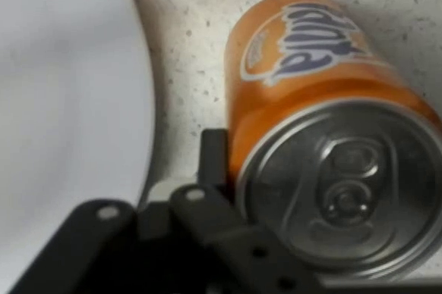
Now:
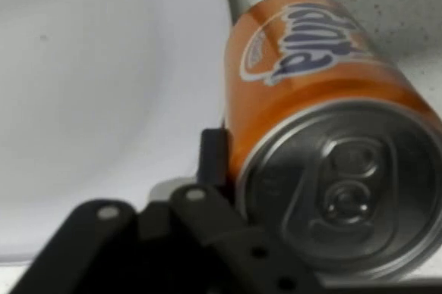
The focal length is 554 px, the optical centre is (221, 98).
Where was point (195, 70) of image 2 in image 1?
[108, 160]
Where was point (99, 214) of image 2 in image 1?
on the gripper
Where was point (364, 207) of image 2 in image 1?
moved
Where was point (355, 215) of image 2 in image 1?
moved
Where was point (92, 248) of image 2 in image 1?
on the gripper
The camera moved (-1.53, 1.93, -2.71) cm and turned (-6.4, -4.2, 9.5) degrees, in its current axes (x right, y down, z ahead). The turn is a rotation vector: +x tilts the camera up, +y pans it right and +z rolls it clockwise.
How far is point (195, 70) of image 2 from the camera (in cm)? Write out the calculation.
Match in image 1: (108, 160)
Lens distortion: small
With the camera's turn undone = (108, 160) rotated by (6.4, 4.2, -9.5) degrees = (157, 112)
Parallax in y = 112 - 70 = 42 px
Pixels from centre = 112 - 98 = 14 px
Depth = (focal length * move down - pixels from centre * move ahead) / parallax = (554 * 1.93 - 14 * (-2.71)) / 42 = (1069.22 - (-37.94)) / 42 = 1107.16 / 42 = 26.4 cm
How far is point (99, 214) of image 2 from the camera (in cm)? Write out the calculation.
Match in image 1: it moves with the camera, so can't triangulate
Depth: about 11.4 cm
